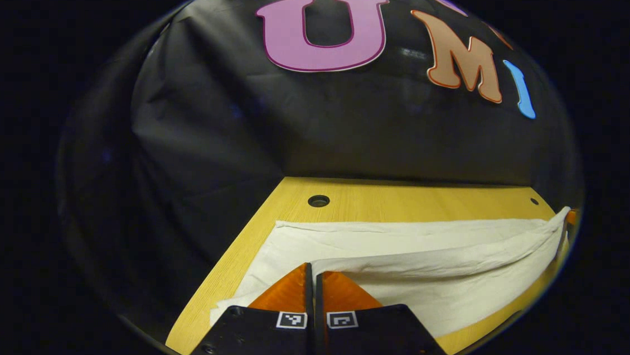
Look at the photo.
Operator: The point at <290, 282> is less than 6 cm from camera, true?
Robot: No.
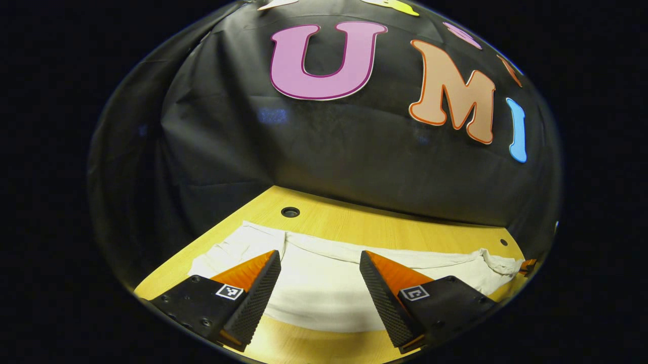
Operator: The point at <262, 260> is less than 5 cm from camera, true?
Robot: No.
